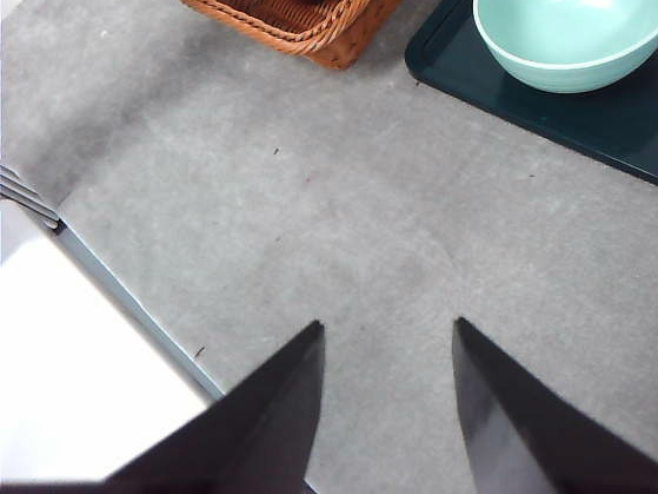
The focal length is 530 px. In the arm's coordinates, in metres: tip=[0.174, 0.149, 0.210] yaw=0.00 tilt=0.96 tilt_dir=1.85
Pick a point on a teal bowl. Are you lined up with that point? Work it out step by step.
Teal bowl: at (577, 5)
Where the gripper would land if lowered vertically: (516, 441)
Error right in the picture ≈ 0.079 m
Error up in the picture ≈ 0.277 m
Picture right, in the arm's axes = (cos(yaw), sin(yaw)) = (cos(0.00), sin(0.00)) = (1.000, 0.000)
Picture up, in the arm's axes = (-sin(yaw), cos(yaw)) = (0.000, 1.000)
Move = error right × picture right + error up × picture up = 0.079 × (1.000, 0.000) + 0.277 × (0.000, 1.000) = (0.079, 0.277) m
Target = tip + move = (0.174, 0.149) + (0.079, 0.277) = (0.253, 0.426) m
Distance to move = √(0.079² + 0.277²) = 0.288 m
Lined up (within 0.02 m)? 0.288 ≥ 0.02, so no
